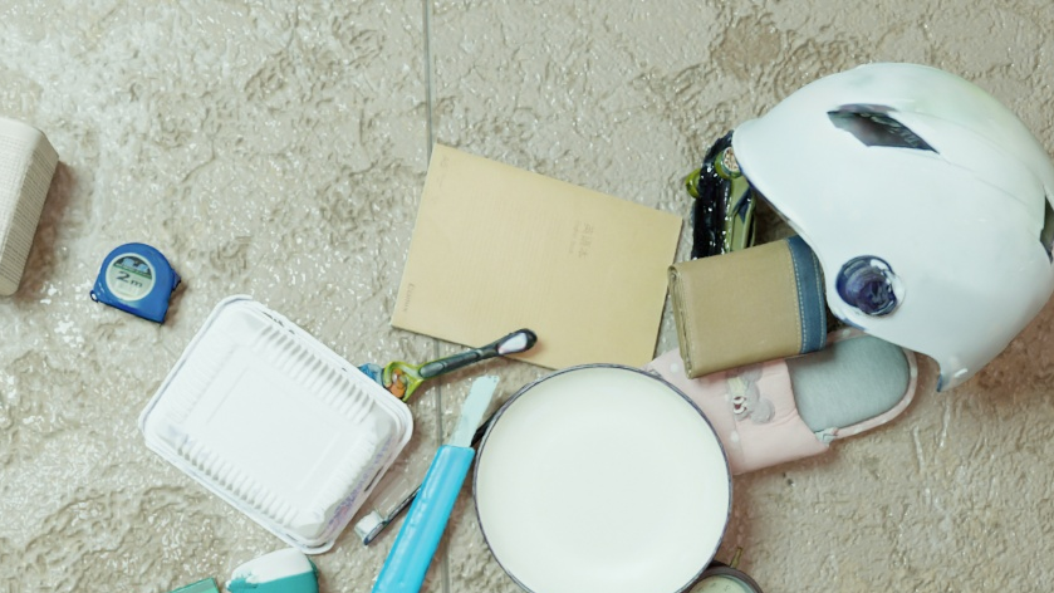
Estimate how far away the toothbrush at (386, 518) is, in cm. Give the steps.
Edge pixels: (357, 536), (495, 412)
Real size across the line of sight ≈ 14.3 cm
Apparent size = √((495 − 357)² + (536 − 412)²) = 186 px
Focal length ≈ 1150 px
Depth = focal length × real size ÷ apparent size = 1150 × 14.3 ÷ 186 = 88.4 cm
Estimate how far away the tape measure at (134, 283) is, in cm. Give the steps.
Edge pixels: (101, 264), (173, 292)
Real size across the line of sight ≈ 5.7 cm
Apparent size = √((173 − 101)² + (292 − 264)²) = 77 px
Depth = focal length × real size ÷ apparent size = 1150 × 5.7 ÷ 77 = 85.1 cm
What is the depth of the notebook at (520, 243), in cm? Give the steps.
Edge pixels: (410, 238), (665, 305)
Real size across the line of sight ≈ 20.8 cm
Apparent size = √((665 − 410)² + (305 − 238)²) = 264 px
Depth = focal length × real size ÷ apparent size = 1150 × 20.8 ÷ 264 = 90.6 cm
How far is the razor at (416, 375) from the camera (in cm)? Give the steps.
Edge pixels: (362, 372), (536, 333)
Real size across the line of sight ≈ 13.6 cm
Apparent size = √((536 − 362)² + (372 − 333)²) = 178 px
Depth = focal length × real size ÷ apparent size = 1150 × 13.6 ÷ 178 = 87.9 cm
